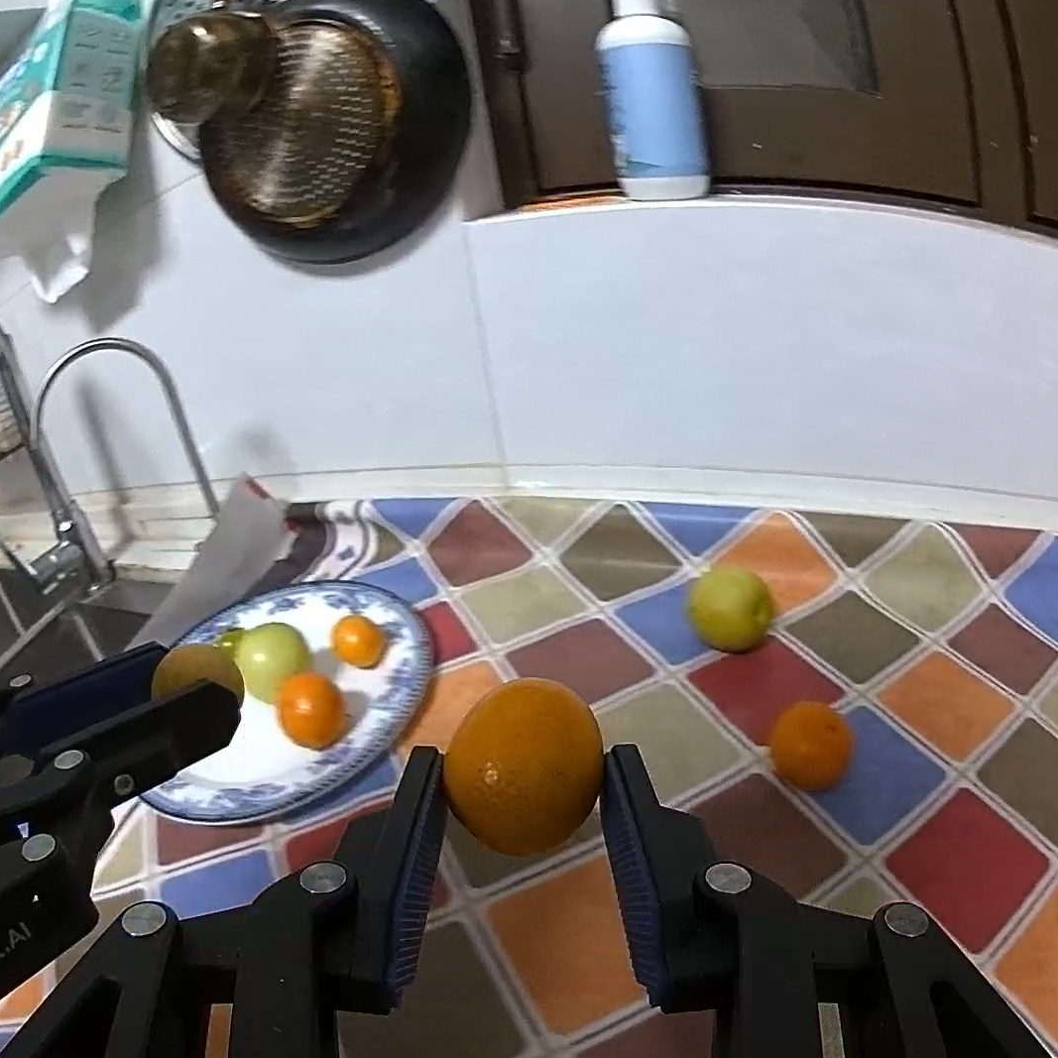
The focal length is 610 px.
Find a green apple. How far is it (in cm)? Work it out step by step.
Pixel: (726, 607)
Edge pixels: (730, 565), (730, 651)
Size in pixels = 651 - 565 = 86 px
Real size ≈ 4.8 cm
Distance from the camera = focal length * real size / size in pixels = 610 * 4.8 / 86 = 34.0 cm
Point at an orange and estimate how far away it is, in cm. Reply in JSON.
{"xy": [523, 764], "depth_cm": 10.7}
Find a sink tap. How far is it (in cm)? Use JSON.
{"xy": [76, 553], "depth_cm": 54.2}
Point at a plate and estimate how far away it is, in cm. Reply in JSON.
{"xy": [264, 772], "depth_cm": 30.0}
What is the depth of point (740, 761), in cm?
27.5
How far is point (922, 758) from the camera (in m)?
0.250
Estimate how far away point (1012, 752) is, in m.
0.236
